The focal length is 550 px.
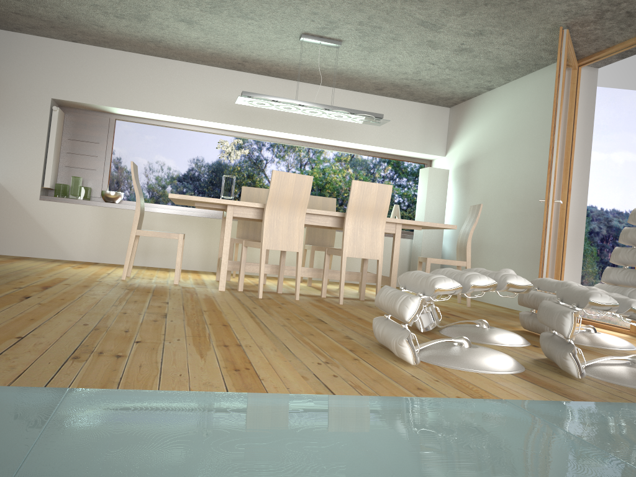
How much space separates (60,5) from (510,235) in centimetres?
497

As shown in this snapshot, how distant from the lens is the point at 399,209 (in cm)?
732

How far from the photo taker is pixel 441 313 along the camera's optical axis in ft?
15.0

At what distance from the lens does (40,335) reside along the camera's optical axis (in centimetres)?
225

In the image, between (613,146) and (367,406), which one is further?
(613,146)

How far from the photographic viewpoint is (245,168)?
23.4 ft

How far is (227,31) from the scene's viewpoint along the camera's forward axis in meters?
5.41

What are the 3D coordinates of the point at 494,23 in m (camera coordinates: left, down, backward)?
(-1.47, -1.66, -4.60)

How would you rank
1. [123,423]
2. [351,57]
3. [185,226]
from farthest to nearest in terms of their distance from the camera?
[185,226]
[351,57]
[123,423]

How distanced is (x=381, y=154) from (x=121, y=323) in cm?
542

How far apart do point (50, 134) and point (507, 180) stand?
507cm

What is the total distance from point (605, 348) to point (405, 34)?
312cm

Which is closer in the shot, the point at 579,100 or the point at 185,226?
the point at 579,100

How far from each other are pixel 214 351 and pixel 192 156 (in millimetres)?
5025

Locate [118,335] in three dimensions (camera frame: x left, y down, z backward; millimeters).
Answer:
(869, 494, -2403)

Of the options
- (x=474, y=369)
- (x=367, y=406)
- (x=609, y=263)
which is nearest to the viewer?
(x=367, y=406)

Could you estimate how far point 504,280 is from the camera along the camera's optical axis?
242cm

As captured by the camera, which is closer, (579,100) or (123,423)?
(123,423)

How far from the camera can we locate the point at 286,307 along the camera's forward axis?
3915mm

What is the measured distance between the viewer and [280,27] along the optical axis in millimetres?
5148

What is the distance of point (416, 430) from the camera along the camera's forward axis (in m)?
1.52

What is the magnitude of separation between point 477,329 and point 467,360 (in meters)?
0.95

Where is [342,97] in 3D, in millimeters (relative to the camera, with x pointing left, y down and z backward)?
(-313, -1582, -7016)
